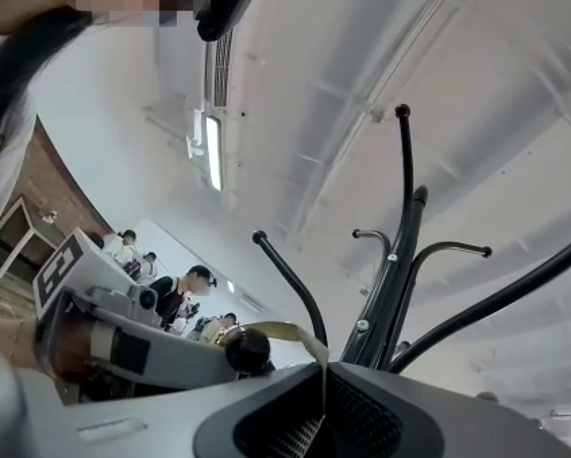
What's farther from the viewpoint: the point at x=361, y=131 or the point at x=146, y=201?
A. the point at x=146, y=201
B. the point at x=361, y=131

A.

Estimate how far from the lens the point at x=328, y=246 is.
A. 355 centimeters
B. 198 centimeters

A.

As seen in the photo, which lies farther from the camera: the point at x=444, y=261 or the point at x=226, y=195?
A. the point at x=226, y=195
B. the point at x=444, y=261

A.

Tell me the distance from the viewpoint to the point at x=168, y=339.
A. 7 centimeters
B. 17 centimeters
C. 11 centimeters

C.

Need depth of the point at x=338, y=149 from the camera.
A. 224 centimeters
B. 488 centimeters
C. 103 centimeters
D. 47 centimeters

A.

